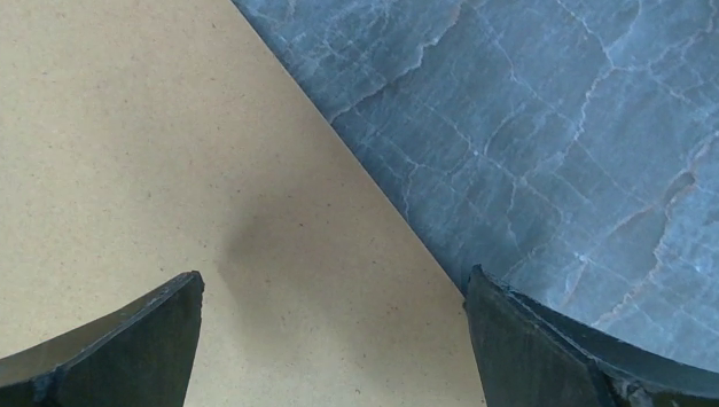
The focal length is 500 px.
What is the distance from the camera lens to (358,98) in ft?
0.506

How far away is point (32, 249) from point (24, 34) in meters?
0.075

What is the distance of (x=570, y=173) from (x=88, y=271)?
162 millimetres

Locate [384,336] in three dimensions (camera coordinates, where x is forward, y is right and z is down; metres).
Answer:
(0.157, 0.008, 0.043)

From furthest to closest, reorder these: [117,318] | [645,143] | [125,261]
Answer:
[125,261]
[645,143]
[117,318]

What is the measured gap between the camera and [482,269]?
149 mm

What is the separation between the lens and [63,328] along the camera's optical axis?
0.173 meters

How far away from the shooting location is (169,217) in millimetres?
164

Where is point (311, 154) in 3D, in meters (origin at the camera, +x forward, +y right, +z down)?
(0.157, -0.015, -0.015)

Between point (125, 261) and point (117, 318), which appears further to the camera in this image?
point (125, 261)

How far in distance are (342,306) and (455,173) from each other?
55mm

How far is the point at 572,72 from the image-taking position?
0.146 m

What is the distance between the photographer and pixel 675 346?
14.7 cm

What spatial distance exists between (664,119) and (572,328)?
8.0 cm

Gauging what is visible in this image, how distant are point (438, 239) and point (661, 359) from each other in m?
0.076

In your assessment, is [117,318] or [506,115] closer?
[117,318]

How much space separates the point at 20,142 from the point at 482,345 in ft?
0.552

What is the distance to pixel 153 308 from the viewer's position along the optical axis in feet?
0.348

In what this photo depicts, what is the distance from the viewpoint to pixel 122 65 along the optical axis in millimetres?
163

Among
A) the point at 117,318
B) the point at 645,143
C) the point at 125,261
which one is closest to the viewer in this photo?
the point at 117,318

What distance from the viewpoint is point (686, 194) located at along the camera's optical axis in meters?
0.144

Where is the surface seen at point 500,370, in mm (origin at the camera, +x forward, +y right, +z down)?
(117, 33, 40)
